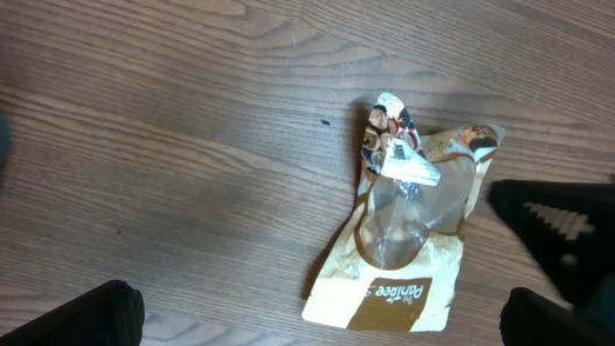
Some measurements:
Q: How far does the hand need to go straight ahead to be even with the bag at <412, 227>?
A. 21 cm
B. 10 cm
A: A
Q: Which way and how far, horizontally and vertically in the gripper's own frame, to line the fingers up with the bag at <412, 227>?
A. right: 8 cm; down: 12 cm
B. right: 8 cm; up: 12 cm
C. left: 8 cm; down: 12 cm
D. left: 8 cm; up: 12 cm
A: A
